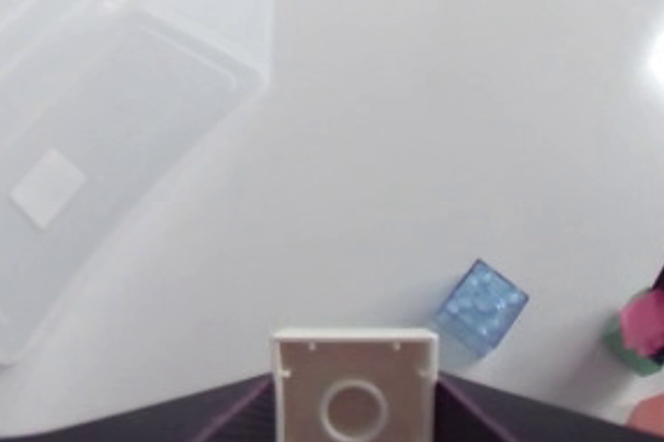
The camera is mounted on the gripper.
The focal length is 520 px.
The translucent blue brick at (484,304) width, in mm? About 31 millimeters
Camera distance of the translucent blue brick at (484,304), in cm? About 23.3 centimeters
